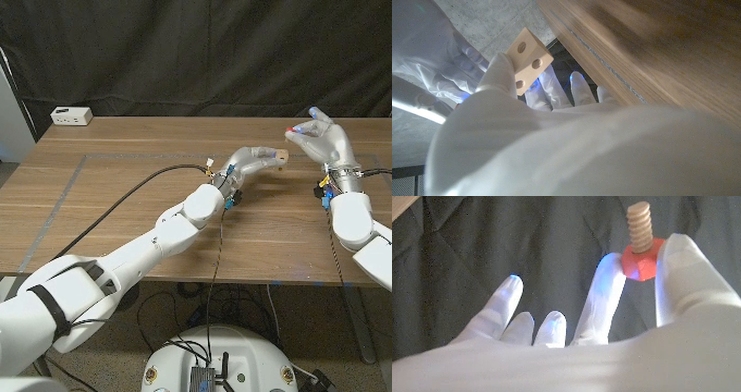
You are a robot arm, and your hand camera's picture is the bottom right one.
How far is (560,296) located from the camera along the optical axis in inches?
24.20

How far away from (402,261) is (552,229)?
0.34 metres

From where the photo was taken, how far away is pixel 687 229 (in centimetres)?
67.8

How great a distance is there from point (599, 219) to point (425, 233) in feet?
1.31

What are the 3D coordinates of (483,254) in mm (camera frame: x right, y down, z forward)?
(-194, -81, 553)

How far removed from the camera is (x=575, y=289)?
622mm

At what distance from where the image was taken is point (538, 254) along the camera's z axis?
58.4 centimetres

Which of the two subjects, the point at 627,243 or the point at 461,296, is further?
the point at 627,243

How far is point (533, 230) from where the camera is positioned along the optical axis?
1.882 ft

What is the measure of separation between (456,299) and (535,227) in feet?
0.81

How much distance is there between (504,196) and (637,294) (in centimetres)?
41.2

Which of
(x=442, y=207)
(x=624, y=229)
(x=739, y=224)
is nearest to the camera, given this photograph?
(x=442, y=207)

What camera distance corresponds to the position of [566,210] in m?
0.58

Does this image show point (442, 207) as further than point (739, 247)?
No

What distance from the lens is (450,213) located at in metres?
0.53

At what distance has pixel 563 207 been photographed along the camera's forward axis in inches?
22.95

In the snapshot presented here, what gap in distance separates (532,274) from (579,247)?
0.13 meters

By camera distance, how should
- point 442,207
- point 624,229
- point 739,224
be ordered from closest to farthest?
point 442,207, point 624,229, point 739,224

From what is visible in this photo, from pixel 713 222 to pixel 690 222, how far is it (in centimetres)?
7.3

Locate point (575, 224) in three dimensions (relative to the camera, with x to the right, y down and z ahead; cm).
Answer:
(1.9, -14.9, 59.7)

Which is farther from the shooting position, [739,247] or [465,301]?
[739,247]

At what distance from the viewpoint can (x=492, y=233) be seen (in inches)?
21.69

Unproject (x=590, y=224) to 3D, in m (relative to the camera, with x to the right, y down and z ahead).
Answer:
(0.057, -0.150, 0.606)
